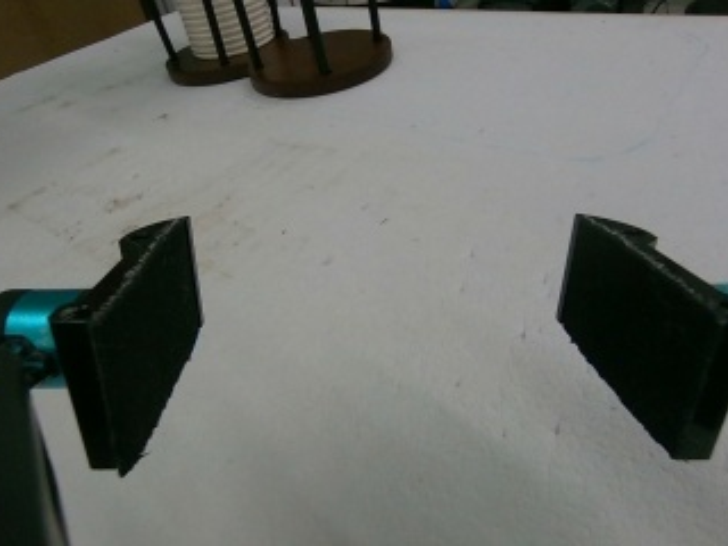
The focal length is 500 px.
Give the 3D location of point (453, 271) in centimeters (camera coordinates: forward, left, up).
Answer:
(18.5, -3.3, 0.0)

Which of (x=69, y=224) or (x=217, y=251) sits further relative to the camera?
(x=69, y=224)

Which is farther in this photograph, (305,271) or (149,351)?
(305,271)

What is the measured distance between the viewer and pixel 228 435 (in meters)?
0.146

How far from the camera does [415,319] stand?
0.170 metres

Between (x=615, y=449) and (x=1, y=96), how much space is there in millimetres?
561

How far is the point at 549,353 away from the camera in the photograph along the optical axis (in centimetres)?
15.3

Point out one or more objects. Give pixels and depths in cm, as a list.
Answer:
- white mat (406, 228): 20.9 cm

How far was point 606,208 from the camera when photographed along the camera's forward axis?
20.1cm

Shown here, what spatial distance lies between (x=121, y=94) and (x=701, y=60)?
0.407m

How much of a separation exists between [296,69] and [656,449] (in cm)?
31.4

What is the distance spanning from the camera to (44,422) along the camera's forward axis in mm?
159

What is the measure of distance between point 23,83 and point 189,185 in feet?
1.147

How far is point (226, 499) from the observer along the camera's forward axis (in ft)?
0.431

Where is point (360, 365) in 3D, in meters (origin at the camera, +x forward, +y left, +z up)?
(0.159, 0.001, -0.030)

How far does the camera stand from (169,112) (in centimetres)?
35.0

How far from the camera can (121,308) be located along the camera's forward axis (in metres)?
0.074

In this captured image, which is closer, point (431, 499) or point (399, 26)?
point (431, 499)
